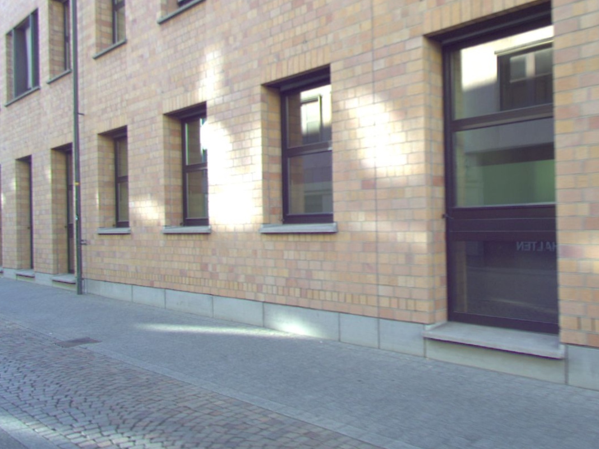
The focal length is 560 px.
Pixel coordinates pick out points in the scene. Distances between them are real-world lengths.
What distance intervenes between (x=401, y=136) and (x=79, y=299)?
9.33 m

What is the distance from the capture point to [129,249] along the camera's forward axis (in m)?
11.6

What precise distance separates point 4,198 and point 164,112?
10073 mm

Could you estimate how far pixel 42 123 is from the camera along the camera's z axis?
15518mm

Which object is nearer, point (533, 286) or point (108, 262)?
point (533, 286)

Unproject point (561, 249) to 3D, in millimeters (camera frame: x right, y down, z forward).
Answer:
(2366, 222, 4812)

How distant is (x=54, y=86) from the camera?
14934 millimetres

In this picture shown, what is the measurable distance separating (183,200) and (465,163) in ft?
19.4

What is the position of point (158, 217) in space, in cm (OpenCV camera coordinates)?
(-255, -12, 1071)

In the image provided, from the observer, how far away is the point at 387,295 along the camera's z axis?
6.37m

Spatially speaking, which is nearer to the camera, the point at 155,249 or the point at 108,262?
the point at 155,249

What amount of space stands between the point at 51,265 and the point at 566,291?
1343 centimetres

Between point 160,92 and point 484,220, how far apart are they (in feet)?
22.6

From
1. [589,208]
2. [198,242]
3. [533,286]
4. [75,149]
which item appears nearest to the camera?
[589,208]

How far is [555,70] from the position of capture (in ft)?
15.8

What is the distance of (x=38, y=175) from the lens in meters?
15.8

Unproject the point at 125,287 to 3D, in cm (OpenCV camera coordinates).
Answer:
(-341, 122, 1175)

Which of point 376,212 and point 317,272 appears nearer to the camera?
point 376,212

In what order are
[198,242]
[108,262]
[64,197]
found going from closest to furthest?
[198,242]
[108,262]
[64,197]

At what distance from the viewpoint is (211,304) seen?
9373mm

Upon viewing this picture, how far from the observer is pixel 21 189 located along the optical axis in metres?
17.6

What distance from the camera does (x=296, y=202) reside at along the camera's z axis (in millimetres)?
8653

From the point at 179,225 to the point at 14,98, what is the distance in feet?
32.1
